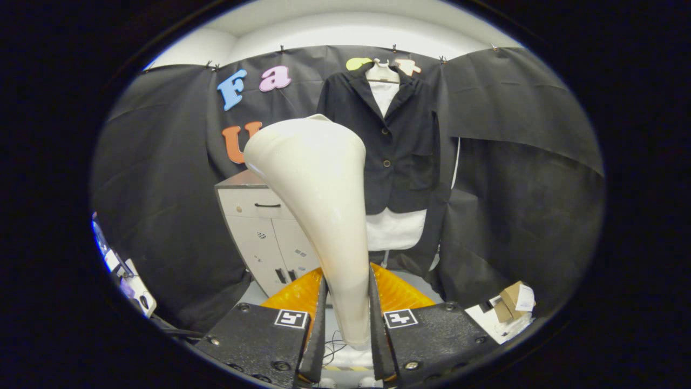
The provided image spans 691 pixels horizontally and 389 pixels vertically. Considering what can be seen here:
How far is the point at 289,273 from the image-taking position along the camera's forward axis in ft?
2.628

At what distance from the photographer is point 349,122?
53.6 cm

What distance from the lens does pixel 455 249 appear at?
1.103m

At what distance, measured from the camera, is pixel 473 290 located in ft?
2.696

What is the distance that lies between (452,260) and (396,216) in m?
0.927

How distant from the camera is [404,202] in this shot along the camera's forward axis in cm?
62.2

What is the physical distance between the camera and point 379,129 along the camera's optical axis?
1.806 ft

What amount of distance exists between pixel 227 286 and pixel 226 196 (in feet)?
3.220

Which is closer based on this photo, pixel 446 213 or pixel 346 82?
pixel 346 82

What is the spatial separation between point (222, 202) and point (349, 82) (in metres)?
0.763

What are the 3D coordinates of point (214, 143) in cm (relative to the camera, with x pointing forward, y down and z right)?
(84.3, -41.3, -92.3)

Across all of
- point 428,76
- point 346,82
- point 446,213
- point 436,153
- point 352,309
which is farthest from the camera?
point 446,213

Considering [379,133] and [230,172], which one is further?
[230,172]

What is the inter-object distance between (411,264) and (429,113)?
4.503ft

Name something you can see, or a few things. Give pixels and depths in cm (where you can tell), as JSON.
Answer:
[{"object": "jacket", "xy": [399, 146], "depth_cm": 57.5}, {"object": "steamer", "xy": [318, 216]}]

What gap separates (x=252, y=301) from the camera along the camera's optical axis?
931 mm

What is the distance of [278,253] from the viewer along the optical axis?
29.22 inches

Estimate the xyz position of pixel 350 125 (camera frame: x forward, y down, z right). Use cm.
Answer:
(53.8, -27.7, 0.1)
